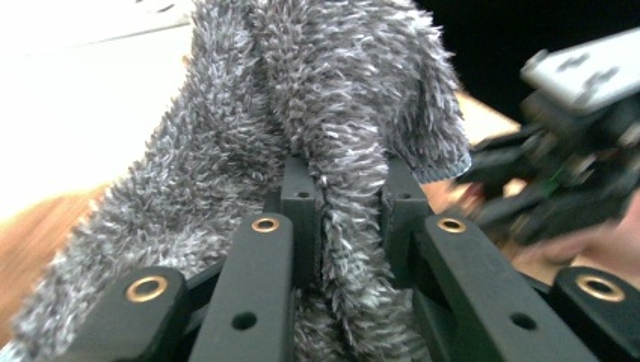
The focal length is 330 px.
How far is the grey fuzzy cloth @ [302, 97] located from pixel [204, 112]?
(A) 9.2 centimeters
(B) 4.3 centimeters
B
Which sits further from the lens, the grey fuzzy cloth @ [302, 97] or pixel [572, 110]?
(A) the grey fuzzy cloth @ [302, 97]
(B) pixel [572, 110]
B
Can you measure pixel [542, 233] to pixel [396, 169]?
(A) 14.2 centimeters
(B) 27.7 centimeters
A
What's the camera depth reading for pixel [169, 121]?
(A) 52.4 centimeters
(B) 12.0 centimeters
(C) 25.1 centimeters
B
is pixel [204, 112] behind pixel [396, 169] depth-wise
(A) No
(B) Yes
B
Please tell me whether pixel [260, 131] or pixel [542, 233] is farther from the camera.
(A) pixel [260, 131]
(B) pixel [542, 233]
B
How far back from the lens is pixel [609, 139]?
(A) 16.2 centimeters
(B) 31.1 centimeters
A
